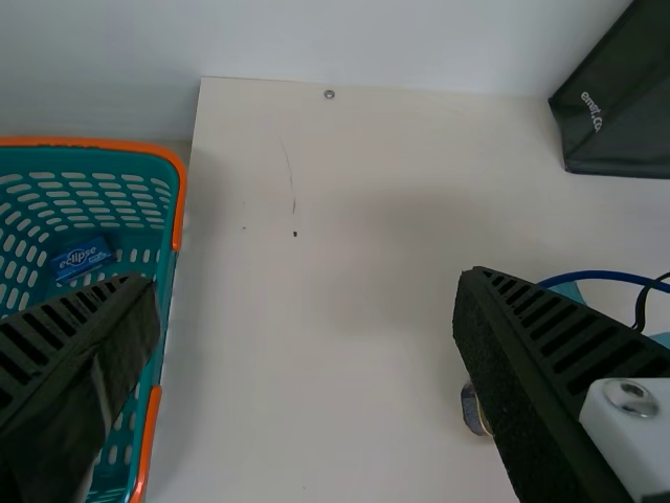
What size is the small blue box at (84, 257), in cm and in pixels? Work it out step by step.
Physical span ≈ 7.9 cm
Edge pixels: (52, 271), (109, 247)
Apparent span = √((109 − 52)² + (271 − 247)²) = 62 px
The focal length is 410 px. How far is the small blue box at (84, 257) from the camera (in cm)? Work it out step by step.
Depth = focal length × physical span ÷ apparent span = 410 × 7.9 ÷ 62 = 52.2 cm
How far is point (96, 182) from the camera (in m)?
0.486
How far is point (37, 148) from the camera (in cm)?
42.9
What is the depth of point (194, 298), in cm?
43.0
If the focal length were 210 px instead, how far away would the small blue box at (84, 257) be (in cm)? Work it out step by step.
Depth = focal length × physical span ÷ apparent span = 210 × 7.9 ÷ 62 = 26.8 cm
